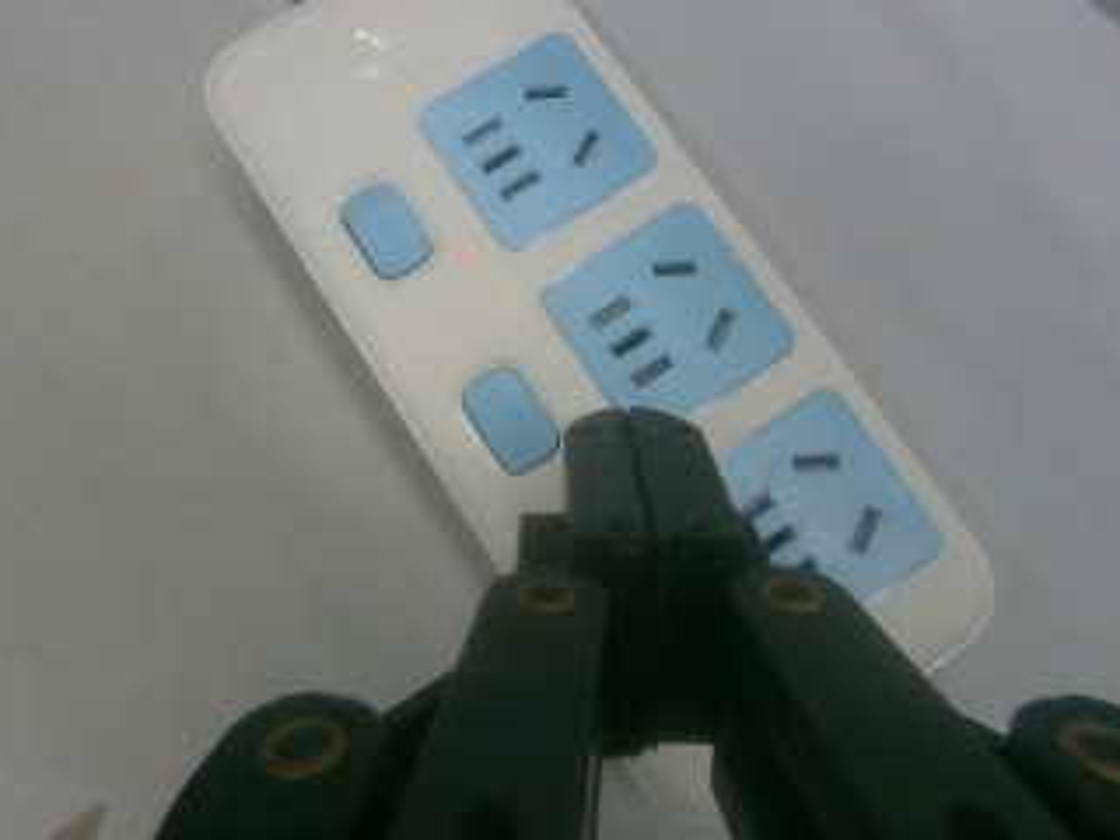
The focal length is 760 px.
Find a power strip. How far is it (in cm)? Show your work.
Position in the image: (547, 278)
Edge pixels: (436, 464), (746, 235)
Size in pixels = √((746 - 436)² + (464 - 235)²) = 385 px
Real size ≈ 6.9 cm
Distance from the camera = focal length × real size / size in pixels = 760 × 6.9 / 385 = 13.6 cm
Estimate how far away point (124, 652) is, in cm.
15.2
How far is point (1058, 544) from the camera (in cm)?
16.0
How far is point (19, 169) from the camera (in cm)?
17.1
